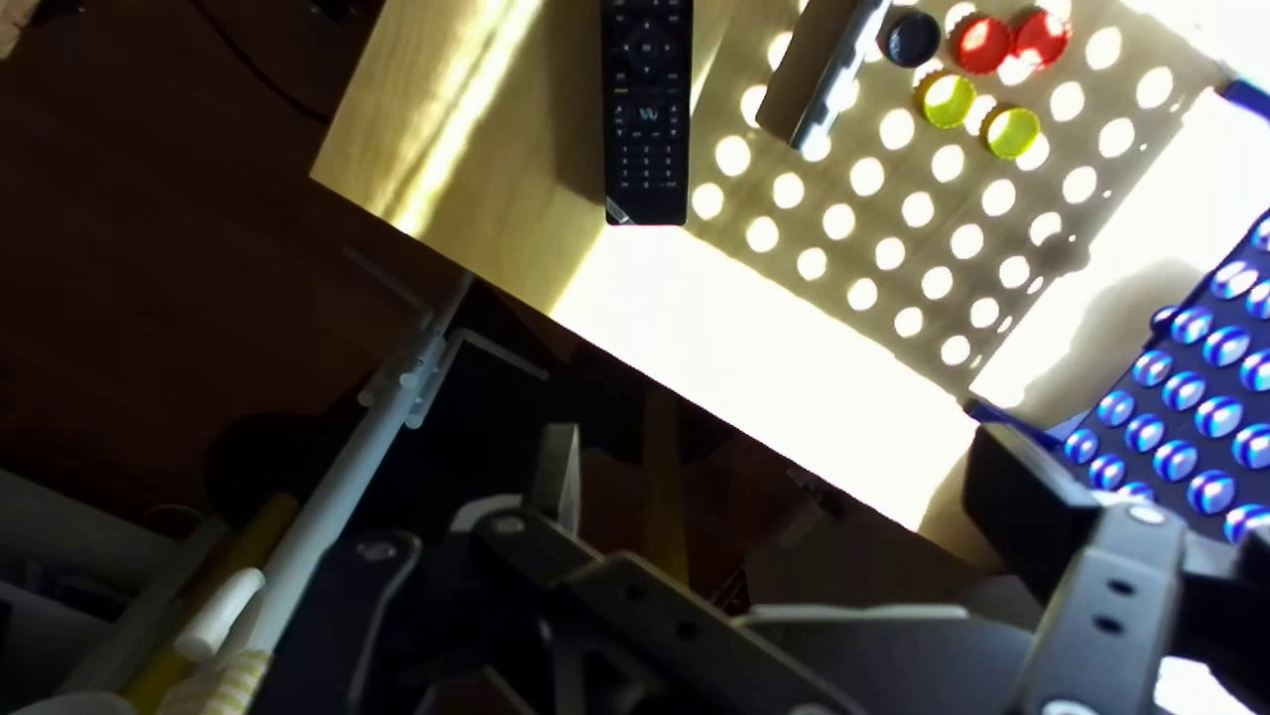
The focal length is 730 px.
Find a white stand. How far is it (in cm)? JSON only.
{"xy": [372, 436], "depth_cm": 75.3}
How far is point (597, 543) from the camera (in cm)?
163.4
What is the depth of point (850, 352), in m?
0.56
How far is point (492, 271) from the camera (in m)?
0.54
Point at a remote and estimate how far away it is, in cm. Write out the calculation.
Position in the image: (646, 108)
Endpoints: (602, 113), (690, 113)
Size in pixels = 690 - 602 = 88 px
Real size ≈ 5.5 cm
Depth = focal length × real size / size in pixels = 730 × 5.5 / 88 = 45.6 cm
